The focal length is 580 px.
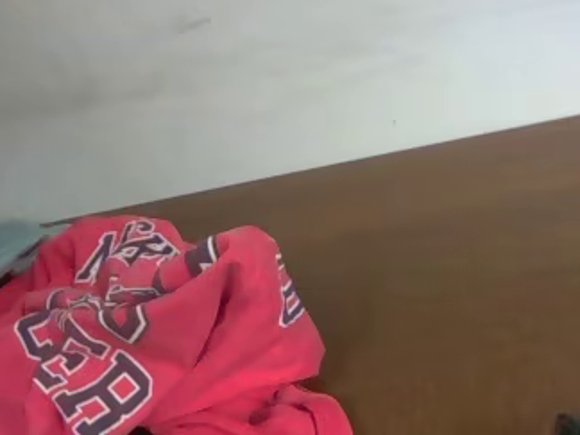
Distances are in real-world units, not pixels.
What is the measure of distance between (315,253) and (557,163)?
24.5cm

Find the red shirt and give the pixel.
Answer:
(145, 375)

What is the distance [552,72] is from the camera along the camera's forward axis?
606mm

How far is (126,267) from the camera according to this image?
14.27 inches

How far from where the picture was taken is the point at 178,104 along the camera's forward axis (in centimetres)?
58.7

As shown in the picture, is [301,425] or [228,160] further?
[228,160]

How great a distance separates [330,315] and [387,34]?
310 mm

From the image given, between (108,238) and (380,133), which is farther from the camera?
(380,133)

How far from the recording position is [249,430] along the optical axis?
274 millimetres

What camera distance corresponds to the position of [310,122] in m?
0.61

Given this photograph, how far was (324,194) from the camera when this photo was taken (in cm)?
56.4

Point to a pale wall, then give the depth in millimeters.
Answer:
[233,45], 565 millimeters

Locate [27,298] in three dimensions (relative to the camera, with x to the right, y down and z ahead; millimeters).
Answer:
(-166, 51, 360)

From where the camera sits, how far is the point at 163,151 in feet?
1.99

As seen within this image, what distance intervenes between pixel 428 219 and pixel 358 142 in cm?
16.1

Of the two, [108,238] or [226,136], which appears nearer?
[108,238]

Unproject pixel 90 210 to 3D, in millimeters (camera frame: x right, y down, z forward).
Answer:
(-219, -8, 630)

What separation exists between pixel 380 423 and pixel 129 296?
14.8cm

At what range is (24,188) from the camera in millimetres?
612
